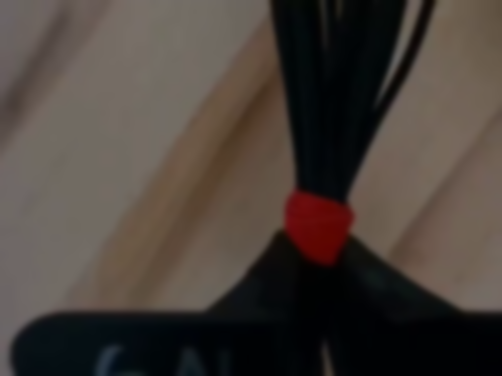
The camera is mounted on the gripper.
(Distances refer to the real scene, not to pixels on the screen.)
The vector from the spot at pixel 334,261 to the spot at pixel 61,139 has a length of 4 inches.
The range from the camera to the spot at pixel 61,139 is 5 inches.
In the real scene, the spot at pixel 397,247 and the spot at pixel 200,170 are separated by 3 inches, point to point.
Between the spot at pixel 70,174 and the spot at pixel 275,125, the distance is 3 inches.
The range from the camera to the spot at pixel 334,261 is 3 inches.
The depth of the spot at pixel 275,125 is 5 inches.
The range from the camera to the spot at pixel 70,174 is 5 inches.
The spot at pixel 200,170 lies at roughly 5 inches from the camera.
